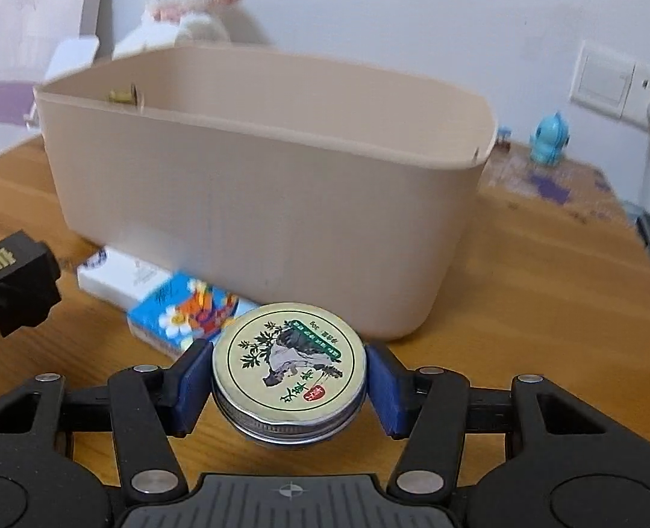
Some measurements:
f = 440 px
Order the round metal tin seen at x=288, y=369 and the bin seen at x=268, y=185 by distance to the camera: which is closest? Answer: round metal tin
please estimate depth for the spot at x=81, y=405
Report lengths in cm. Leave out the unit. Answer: 8.2
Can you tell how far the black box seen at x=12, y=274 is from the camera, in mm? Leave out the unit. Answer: 170
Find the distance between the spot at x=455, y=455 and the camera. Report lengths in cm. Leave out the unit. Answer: 6.7
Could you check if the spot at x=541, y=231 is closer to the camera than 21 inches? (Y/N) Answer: Y
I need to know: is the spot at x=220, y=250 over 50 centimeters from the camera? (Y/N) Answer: N
